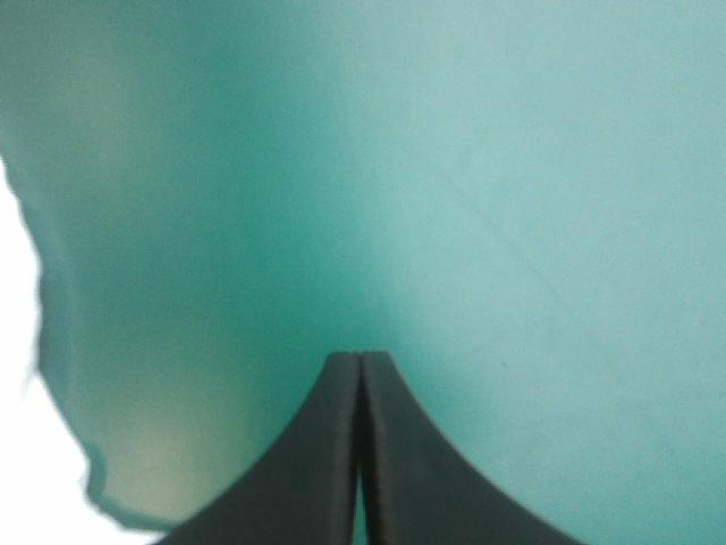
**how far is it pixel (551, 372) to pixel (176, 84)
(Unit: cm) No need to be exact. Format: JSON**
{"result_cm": 20}

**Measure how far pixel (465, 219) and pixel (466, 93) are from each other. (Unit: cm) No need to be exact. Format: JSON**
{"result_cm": 5}

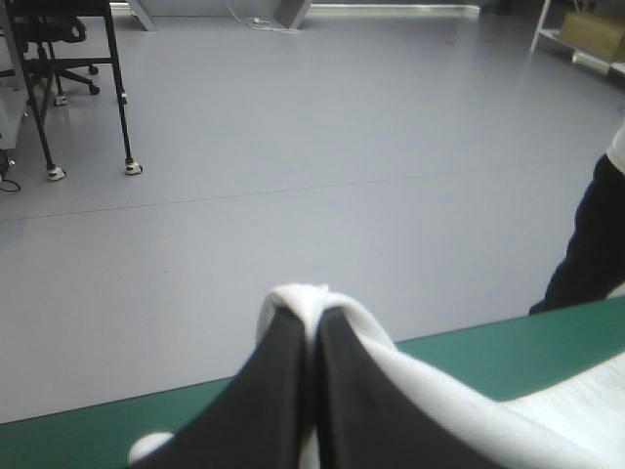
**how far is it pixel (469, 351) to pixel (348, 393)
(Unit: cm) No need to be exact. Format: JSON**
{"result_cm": 63}

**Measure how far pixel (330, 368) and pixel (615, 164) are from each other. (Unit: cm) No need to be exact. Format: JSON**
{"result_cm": 117}

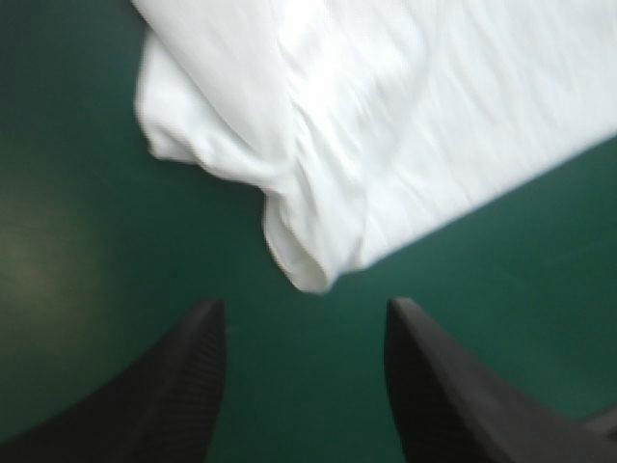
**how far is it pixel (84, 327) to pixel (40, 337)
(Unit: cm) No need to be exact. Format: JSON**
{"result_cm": 2}

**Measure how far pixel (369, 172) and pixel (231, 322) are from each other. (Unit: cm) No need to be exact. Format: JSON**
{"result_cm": 10}

